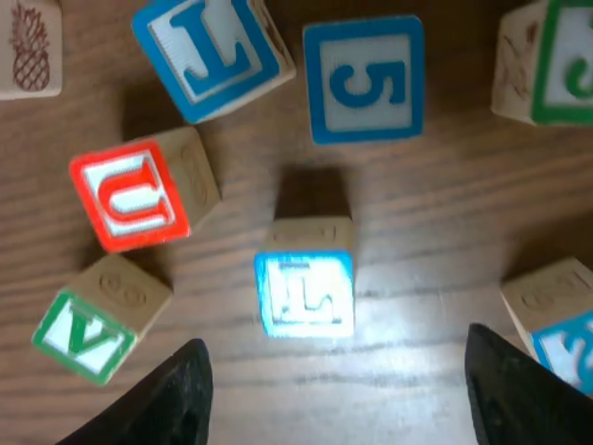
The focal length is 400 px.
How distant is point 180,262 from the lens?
163mm

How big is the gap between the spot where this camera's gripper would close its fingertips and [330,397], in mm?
93

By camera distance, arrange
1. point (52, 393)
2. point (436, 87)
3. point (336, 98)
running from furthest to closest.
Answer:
point (52, 393), point (436, 87), point (336, 98)

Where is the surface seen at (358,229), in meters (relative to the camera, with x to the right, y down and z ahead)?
(0.024, 0.003, 0.148)

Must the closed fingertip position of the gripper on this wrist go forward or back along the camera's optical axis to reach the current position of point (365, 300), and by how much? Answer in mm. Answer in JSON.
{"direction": "forward", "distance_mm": 63}

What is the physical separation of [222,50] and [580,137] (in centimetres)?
11.7

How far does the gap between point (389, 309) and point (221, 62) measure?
109 millimetres

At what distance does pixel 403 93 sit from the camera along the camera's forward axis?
100mm

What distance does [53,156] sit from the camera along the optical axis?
0.508 feet

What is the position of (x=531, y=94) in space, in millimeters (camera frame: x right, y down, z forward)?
(60, -32, 97)

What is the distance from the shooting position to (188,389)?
8.4 cm

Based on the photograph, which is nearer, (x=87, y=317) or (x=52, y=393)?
(x=87, y=317)

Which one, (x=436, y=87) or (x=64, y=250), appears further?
(x=64, y=250)

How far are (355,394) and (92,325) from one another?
0.357ft

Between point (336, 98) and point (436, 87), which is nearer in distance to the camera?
point (336, 98)

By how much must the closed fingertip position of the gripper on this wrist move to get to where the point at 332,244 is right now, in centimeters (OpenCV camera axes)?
(0.4, -2.8, 2.9)

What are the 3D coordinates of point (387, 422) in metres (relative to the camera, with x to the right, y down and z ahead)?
(0.041, 0.090, 0.178)

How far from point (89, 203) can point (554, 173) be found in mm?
151

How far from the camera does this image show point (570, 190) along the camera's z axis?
132 millimetres

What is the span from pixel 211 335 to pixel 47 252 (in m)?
0.074

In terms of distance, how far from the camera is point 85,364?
14.7 cm

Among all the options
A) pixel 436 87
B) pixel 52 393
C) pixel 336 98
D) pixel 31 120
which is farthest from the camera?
pixel 52 393

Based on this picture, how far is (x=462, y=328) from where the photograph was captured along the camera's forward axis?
0.513ft

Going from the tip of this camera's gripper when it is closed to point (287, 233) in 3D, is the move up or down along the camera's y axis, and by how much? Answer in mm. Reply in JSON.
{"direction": "up", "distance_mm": 31}

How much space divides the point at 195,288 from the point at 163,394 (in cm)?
9.4

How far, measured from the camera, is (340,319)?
12.7cm

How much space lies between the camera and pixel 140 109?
14.4cm
